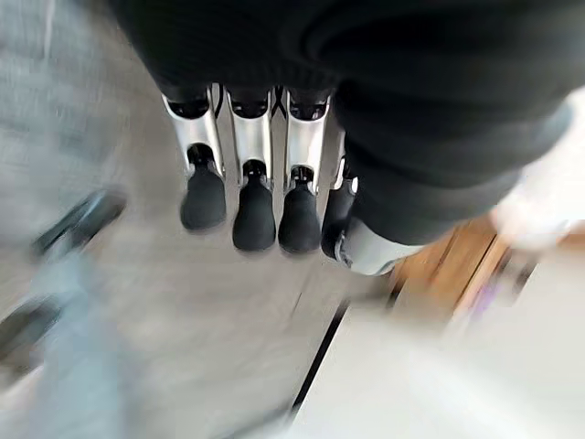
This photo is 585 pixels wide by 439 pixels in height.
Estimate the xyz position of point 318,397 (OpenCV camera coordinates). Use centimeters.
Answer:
(9.3, 71.0, 124.0)

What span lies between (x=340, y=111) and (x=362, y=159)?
1.4 cm

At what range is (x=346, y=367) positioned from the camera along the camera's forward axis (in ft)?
3.91

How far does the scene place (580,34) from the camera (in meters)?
0.04

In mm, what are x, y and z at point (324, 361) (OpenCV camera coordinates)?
(122, 560, 1253)

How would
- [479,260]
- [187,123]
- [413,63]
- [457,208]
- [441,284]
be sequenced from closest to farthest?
[413,63]
[457,208]
[187,123]
[479,260]
[441,284]

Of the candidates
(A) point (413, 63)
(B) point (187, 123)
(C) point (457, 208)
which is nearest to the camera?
(A) point (413, 63)

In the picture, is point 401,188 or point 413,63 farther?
point 401,188

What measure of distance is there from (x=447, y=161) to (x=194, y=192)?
0.10 meters

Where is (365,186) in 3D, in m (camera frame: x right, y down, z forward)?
(0.020, -0.014, 0.083)

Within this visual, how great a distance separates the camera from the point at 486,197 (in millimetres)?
69

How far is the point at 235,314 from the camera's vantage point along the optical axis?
2.500ft

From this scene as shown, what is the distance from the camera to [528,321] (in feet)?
4.02

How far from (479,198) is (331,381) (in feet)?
4.32

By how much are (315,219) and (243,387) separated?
3.056ft

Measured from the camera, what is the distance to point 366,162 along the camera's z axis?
0.07 metres

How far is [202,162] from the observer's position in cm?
12.6

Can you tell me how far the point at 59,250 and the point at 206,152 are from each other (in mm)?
445

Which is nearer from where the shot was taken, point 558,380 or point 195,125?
point 195,125

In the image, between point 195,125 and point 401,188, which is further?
point 195,125

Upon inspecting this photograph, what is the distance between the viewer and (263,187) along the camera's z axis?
0.13m

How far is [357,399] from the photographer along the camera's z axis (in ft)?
3.70

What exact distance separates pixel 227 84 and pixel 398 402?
3.991ft
